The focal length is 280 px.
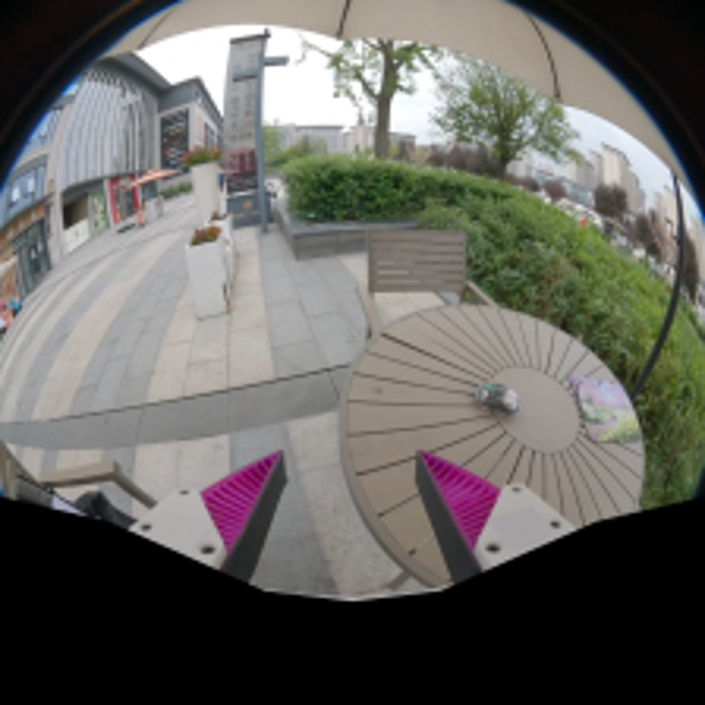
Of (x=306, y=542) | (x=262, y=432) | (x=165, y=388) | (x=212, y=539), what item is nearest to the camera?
(x=212, y=539)

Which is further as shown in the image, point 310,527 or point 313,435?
point 313,435

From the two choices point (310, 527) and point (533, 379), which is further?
point (310, 527)

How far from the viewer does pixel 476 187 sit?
10.428ft

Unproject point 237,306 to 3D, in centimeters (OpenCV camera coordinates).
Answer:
(-107.2, -41.5, 238.5)

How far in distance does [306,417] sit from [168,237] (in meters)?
5.629

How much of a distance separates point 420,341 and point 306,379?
1.199 m

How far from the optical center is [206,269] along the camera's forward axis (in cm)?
200.1

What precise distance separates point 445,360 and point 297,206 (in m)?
3.487

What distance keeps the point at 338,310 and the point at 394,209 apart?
202.1cm

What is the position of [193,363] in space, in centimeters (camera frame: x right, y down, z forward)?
(-117.1, 8.8, 178.3)

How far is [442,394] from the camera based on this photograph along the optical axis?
0.531m

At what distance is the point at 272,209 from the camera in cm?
466.7

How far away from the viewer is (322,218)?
3.318 m

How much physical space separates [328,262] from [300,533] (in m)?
2.887

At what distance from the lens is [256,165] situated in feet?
12.627

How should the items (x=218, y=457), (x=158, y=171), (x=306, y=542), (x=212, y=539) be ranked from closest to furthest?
1. (x=212, y=539)
2. (x=306, y=542)
3. (x=218, y=457)
4. (x=158, y=171)

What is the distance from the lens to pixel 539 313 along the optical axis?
182.6 cm

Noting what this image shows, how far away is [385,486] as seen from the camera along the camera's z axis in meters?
0.382

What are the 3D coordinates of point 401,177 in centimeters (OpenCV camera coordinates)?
(65.2, -234.4, 314.4)

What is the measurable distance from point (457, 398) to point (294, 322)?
1864mm

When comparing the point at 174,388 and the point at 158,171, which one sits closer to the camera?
the point at 174,388

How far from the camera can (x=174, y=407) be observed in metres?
1.475
